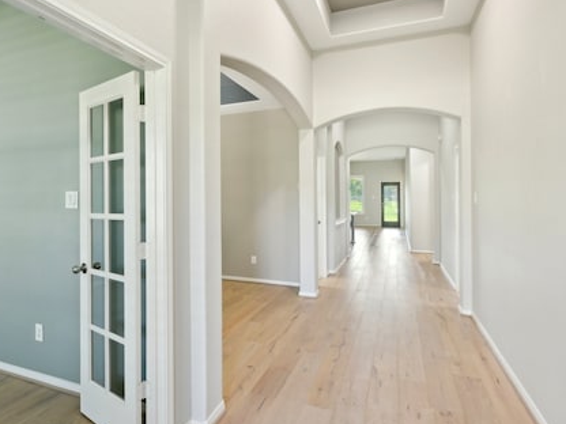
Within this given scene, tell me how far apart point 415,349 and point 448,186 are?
363cm

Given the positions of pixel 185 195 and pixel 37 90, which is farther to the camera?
pixel 37 90

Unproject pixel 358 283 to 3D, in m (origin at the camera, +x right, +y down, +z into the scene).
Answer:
(1.13, 1.10, 5.77)

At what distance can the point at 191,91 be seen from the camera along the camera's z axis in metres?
1.92

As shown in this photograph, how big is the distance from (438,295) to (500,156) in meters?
2.66

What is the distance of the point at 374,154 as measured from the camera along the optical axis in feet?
44.5

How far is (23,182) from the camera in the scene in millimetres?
2417

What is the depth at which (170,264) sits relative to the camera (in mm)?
1791

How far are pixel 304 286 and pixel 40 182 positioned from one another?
3.52m

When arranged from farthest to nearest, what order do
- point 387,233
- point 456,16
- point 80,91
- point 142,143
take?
1. point 387,233
2. point 456,16
3. point 80,91
4. point 142,143

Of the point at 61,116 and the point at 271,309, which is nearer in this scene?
the point at 61,116

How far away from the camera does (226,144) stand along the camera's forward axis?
569 cm

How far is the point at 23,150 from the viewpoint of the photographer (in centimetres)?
240

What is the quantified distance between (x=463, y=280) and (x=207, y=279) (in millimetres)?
3412

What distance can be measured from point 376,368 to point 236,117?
13.6 feet

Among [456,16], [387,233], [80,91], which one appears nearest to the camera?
[80,91]

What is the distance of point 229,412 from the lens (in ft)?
7.39

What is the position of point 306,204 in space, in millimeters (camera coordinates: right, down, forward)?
(281, -111, 4780)

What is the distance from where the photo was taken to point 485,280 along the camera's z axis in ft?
12.1

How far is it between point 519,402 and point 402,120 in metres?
5.81

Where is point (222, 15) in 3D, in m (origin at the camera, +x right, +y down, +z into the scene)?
(-0.40, -1.28, 2.21)

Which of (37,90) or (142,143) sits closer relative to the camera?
(142,143)

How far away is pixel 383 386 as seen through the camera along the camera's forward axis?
2.69 m
